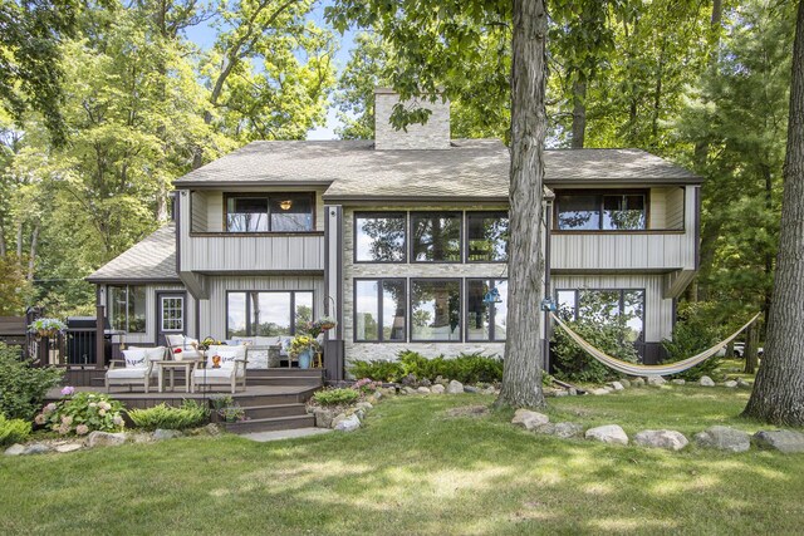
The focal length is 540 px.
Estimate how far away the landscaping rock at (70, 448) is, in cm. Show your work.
Edges: (54, 449), (84, 445)
True span ≈ 41.4 cm
Apparent span = sqrt((84 - 54)^2 + (449 - 445)^2) = 30 px
Distance = focal length * true span / apparent span = 540 * 41.4 / 30 = 745.2 cm
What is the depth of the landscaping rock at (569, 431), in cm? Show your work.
Edges: (553, 430), (582, 430)
True span ≈ 37.8 cm
Apparent span = 582 - 553 = 29 px
Distance = focal length * true span / apparent span = 540 * 37.8 / 29 = 703.9 cm
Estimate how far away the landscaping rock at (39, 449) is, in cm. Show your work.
Edges: (24, 450), (51, 447)
True span ≈ 36.3 cm
Apparent span = sqrt((51 - 24)^2 + (450 - 447)^2) = 27 px
Distance = focal length * true span / apparent span = 540 * 36.3 / 27 = 726.0 cm
